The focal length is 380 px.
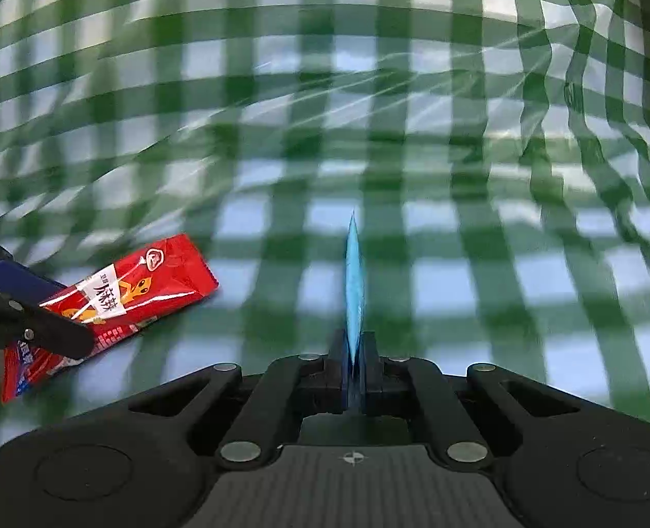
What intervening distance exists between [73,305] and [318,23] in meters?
0.25

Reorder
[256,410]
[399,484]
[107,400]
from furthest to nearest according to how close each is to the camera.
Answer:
[107,400]
[256,410]
[399,484]

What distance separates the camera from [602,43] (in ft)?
0.77

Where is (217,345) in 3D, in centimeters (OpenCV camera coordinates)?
(-5.1, 3.9, 17.7)

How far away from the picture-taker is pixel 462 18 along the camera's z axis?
0.782 feet

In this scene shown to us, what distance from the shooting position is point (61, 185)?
0.885ft

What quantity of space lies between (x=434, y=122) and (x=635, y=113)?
0.717 ft

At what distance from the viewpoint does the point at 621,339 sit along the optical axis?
15.1 cm

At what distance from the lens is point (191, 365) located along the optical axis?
0.557 feet

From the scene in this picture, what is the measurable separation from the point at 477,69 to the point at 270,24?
0.525 ft

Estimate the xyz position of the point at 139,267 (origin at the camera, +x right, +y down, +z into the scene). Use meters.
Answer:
(-0.103, 0.003, 0.196)

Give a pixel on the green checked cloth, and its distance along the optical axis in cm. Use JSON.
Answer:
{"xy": [410, 111], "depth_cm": 25.6}

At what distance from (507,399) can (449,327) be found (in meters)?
0.10

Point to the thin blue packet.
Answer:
[354, 276]

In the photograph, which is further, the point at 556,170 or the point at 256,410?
the point at 556,170

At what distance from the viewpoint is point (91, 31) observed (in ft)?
0.78

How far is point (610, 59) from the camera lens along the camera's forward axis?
240 mm

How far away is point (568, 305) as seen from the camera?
17.1 centimetres

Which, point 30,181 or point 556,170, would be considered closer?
point 556,170
